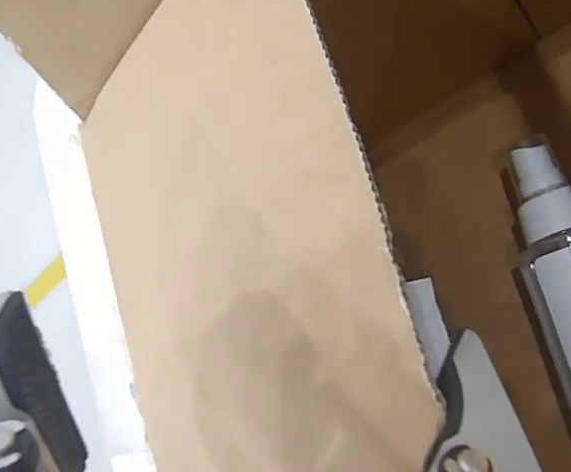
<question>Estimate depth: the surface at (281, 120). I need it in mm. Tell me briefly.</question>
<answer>It's 144 mm away.</answer>
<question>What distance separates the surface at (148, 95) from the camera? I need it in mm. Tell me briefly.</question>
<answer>Close to 185 mm.</answer>
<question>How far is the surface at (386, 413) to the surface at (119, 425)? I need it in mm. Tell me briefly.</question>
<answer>I'd say 403 mm.</answer>
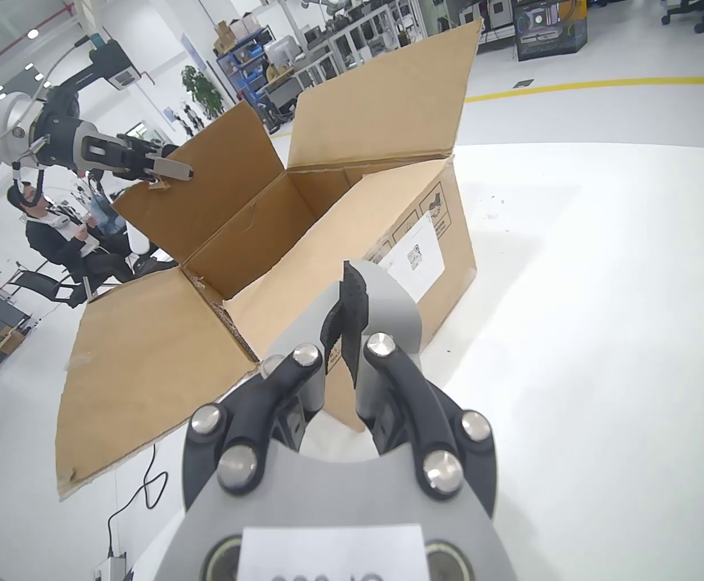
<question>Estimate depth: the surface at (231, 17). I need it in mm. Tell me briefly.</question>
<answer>It's 4072 mm away.</answer>
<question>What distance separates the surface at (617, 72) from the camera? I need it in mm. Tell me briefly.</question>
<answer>Close to 1510 mm.</answer>
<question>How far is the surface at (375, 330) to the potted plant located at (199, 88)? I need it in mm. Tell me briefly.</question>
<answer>I'd say 6595 mm.</answer>
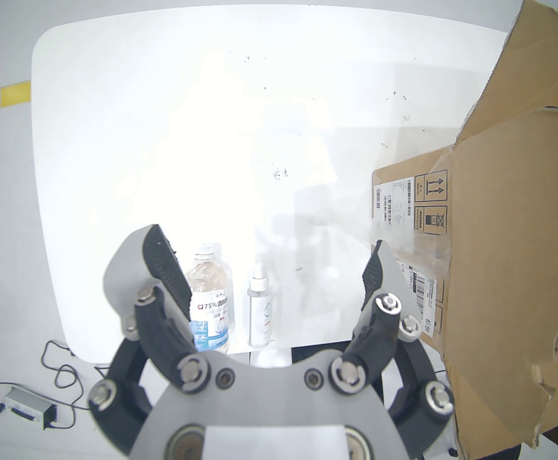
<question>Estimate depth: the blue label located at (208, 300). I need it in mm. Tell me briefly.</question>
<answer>It's 301 mm away.</answer>
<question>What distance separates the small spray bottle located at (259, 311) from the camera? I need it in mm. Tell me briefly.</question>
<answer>Close to 333 mm.</answer>
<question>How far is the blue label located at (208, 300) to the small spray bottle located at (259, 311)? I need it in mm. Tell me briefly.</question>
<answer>I'd say 83 mm.</answer>
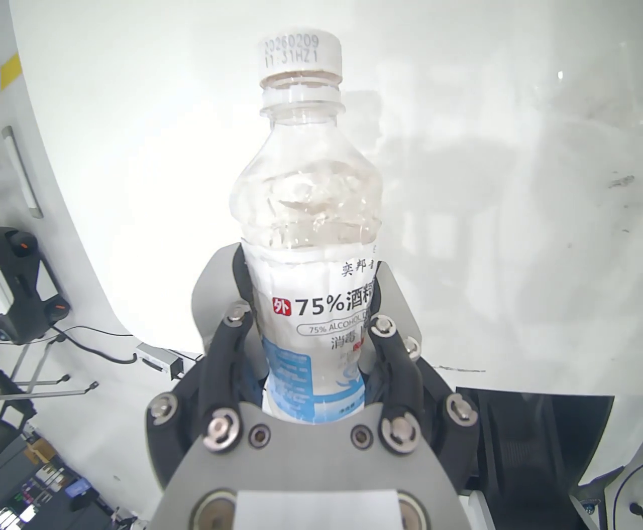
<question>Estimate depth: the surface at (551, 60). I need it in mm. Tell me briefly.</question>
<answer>It's 98 mm away.</answer>
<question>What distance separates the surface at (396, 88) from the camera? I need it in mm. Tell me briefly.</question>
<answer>Close to 127 mm.</answer>
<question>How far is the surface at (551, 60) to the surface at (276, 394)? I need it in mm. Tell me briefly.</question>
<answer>I'd say 211 mm.</answer>
